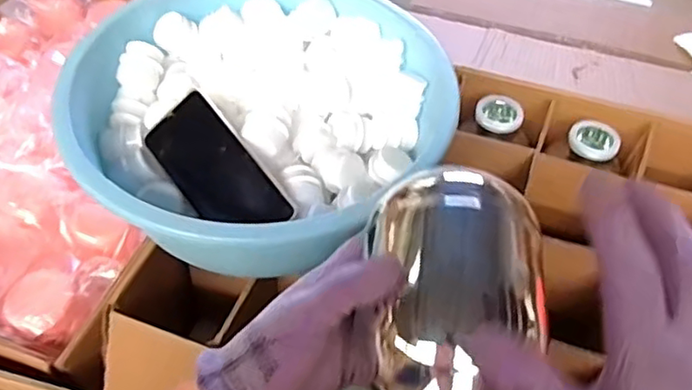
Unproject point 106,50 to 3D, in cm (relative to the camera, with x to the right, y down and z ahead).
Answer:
(-23.6, -14.2, 61.8)

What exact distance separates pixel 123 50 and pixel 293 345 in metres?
0.418

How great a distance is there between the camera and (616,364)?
0.250 meters

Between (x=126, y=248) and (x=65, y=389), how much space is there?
185 mm

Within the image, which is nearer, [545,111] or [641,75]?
[545,111]

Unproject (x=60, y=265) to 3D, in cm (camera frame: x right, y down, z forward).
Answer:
(-35.3, 8.8, 77.6)

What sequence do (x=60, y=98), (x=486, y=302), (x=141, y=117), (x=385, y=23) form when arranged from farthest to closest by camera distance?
(x=385, y=23) → (x=141, y=117) → (x=60, y=98) → (x=486, y=302)

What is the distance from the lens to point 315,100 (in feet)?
2.144

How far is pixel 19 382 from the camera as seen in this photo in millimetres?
697

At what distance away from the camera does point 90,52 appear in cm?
60.2

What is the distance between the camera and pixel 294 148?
0.625 meters

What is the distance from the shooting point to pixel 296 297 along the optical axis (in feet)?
1.148

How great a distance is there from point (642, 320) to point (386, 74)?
1.506 ft

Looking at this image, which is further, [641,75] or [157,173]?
[641,75]

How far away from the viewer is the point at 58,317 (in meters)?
0.740

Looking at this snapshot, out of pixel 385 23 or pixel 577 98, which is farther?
pixel 577 98

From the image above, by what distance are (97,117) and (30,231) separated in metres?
0.289

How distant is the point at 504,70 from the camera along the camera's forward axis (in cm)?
84.8

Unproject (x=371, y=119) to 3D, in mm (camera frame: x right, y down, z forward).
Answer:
(26, -79, 655)

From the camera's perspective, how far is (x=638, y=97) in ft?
2.817

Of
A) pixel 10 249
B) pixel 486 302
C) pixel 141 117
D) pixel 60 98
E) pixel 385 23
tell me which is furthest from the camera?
pixel 10 249

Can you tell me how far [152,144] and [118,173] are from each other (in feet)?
0.141

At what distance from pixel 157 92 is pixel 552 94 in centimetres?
47.9
